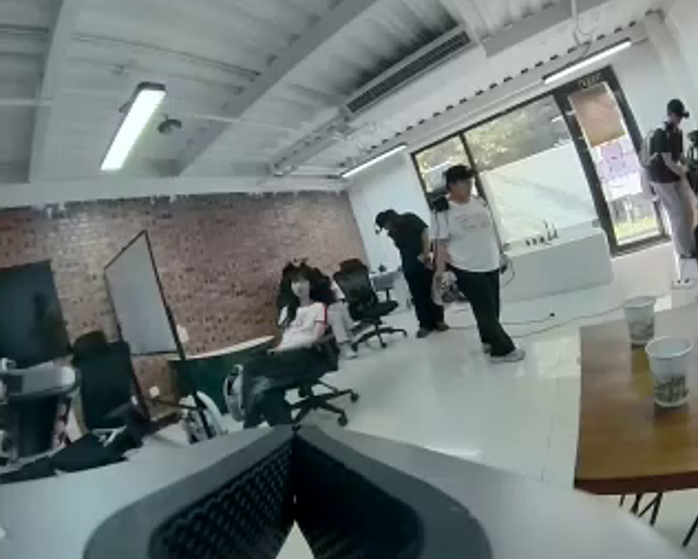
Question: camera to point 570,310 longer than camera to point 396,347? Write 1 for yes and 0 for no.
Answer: 0

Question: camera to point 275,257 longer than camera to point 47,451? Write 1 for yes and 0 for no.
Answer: 1

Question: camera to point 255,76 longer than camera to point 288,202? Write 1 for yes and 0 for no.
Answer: 0

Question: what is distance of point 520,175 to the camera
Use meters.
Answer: 4.80 m

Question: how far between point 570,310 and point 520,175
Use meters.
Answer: 2.61 m

